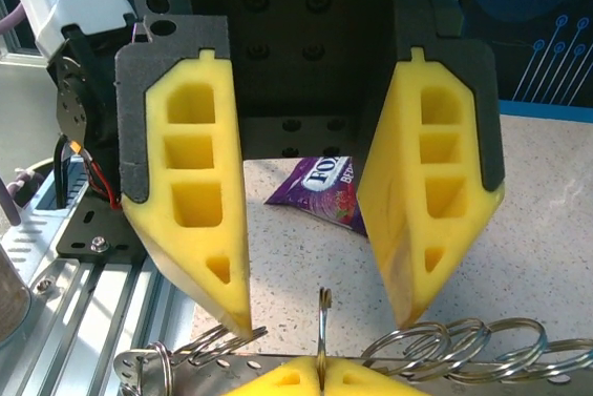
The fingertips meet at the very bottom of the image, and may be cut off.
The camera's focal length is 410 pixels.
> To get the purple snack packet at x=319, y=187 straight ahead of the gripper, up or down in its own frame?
down
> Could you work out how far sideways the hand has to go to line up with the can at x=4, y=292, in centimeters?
20.6 centimeters to the left
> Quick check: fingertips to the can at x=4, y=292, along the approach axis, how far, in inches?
5.9 inches
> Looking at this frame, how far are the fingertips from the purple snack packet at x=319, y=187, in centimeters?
33.0 centimeters
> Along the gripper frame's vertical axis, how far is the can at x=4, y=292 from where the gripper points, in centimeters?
8.3 centimeters down
